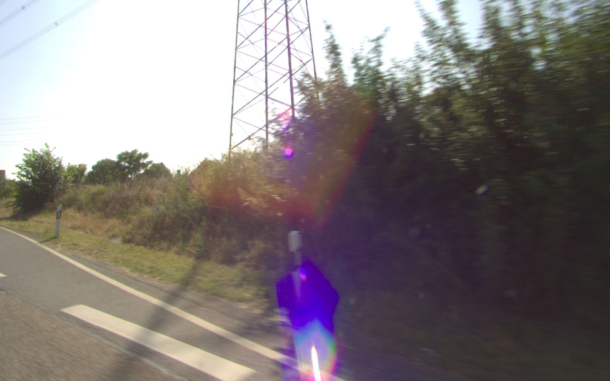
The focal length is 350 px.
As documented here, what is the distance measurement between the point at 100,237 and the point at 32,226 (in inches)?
255

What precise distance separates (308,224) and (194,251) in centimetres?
391

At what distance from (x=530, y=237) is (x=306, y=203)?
3.08 meters

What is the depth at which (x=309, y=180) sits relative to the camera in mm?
6225

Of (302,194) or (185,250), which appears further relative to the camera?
(185,250)

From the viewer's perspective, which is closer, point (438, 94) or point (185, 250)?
point (438, 94)

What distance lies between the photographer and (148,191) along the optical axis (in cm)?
1516

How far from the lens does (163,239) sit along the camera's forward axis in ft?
35.3

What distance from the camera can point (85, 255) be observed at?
27.8ft

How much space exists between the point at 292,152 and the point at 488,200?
3167 mm

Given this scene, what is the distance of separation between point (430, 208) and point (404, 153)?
3.14 feet

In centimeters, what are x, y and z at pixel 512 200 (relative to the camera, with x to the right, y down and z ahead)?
(237, 11, 408)

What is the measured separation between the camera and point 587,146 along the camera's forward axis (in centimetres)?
414

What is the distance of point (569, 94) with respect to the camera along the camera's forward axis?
13.7 ft

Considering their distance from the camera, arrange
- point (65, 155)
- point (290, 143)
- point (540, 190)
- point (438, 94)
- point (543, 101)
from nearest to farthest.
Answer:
point (540, 190)
point (543, 101)
point (438, 94)
point (290, 143)
point (65, 155)

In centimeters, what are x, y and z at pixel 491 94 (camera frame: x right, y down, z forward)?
(241, -119, 459)

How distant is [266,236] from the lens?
7.99 metres

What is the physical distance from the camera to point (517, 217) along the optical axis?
5.08 metres

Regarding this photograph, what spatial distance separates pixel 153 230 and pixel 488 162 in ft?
33.6

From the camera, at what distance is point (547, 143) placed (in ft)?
12.8

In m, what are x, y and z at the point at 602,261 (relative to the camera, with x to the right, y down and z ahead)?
(3.31, 0.76, 4.02)

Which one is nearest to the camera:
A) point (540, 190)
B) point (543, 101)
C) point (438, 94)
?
point (540, 190)

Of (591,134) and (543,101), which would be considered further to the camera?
(543,101)
